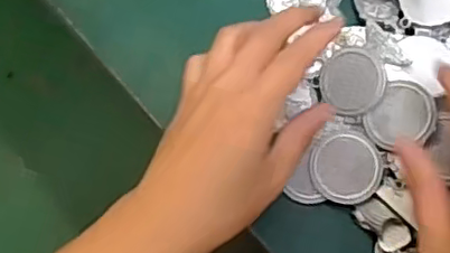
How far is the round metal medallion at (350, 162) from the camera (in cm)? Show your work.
Opposite edges: (346, 127), (346, 206)
True span ≈ 4.5 cm
Span in the image = 206 − 127 = 79 px
Focal length ≈ 670 px
Depth = focal length × true span ÷ span in the image = 670 × 4.5 ÷ 79 = 38.2 cm
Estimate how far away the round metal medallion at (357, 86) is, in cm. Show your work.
Opposite edges: (353, 46), (353, 117)
True span ≈ 4.2 cm
Span in the image = 117 − 46 = 71 px
Depth = focal length × true span ÷ span in the image = 670 × 4.2 ÷ 71 = 39.6 cm
